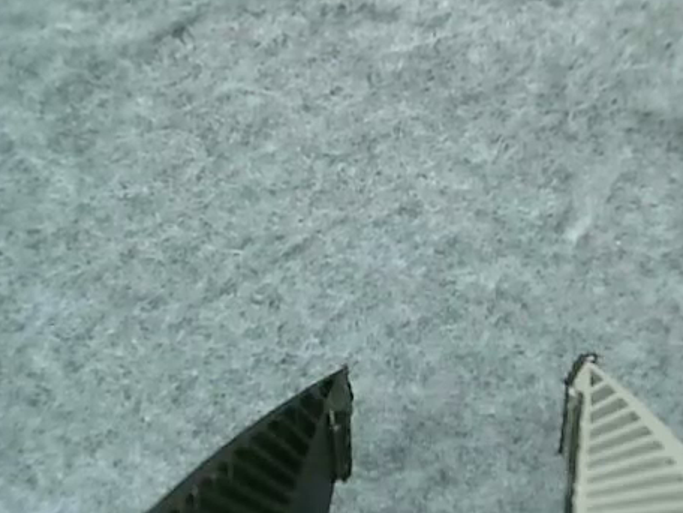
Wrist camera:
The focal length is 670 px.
spatial distance the grey carpet @ (x=286, y=156) to the spot at (x=457, y=101): 35 mm.
viewer distance to the grey carpet @ (x=286, y=156): 137 mm.
measured depth of the spot at (x=92, y=492): 149 mm.
the spot at (x=225, y=185) camera distance: 139 mm.
